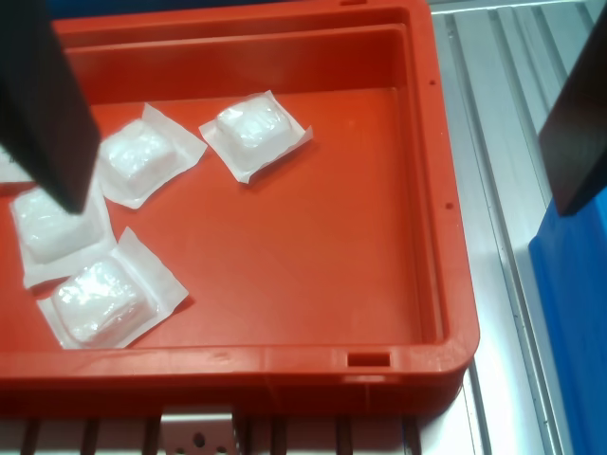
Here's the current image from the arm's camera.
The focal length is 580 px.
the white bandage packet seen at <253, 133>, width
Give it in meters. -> ~0.065 m
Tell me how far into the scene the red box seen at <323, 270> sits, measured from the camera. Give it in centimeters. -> ~41.1 cm
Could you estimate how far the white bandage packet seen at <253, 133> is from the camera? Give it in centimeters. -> ~44.9 cm
